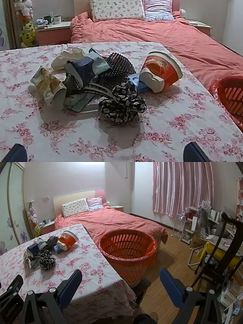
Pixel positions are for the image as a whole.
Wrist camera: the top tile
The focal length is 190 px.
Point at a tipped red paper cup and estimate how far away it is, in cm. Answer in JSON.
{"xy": [161, 72], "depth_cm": 36.1}
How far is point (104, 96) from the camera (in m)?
0.33
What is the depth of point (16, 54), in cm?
58.5
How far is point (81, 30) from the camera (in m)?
1.72
